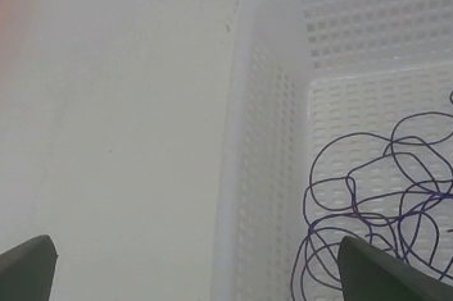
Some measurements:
[INFO] camera range to the long white perforated basket @ [357, 48]: 0.469 meters
[INFO] the long white perforated basket @ [357, 48] lateral position vs fingertips: 0.153 meters right
